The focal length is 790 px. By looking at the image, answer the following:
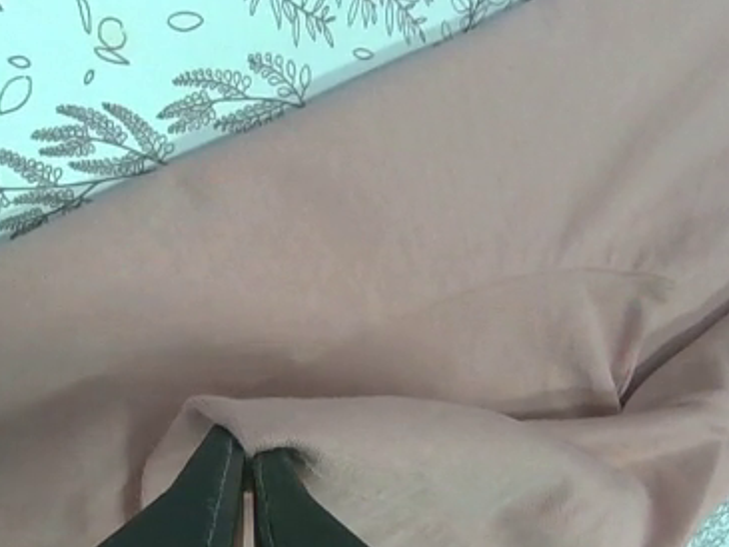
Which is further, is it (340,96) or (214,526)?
(340,96)

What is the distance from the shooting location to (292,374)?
19.8 cm

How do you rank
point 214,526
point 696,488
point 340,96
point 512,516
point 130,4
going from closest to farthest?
point 214,526
point 130,4
point 340,96
point 512,516
point 696,488

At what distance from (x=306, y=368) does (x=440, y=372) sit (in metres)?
0.047

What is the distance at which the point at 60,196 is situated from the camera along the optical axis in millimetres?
156

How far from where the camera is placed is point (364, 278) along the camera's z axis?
0.667 ft

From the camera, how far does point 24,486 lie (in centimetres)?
15.8

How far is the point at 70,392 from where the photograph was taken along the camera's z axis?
0.526 feet

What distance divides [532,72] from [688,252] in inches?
4.02

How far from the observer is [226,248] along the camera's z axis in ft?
0.575

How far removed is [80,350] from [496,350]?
12.9 centimetres

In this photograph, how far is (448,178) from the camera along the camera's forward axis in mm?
213

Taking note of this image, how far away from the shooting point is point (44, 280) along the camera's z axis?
0.151 meters

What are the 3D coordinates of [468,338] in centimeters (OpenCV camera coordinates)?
(2.9, 1.9, 23.3)

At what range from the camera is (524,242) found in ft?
0.778

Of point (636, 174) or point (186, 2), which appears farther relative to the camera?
point (636, 174)

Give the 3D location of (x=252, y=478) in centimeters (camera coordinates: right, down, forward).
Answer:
(-1.7, 3.1, 11.5)

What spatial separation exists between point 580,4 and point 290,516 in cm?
18.0

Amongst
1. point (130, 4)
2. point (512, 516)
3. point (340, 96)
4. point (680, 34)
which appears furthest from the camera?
point (680, 34)

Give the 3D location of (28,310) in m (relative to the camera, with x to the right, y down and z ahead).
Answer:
(-0.067, 0.007, 0.150)

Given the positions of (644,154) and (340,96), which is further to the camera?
(644,154)

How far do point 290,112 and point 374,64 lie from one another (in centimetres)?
2.7
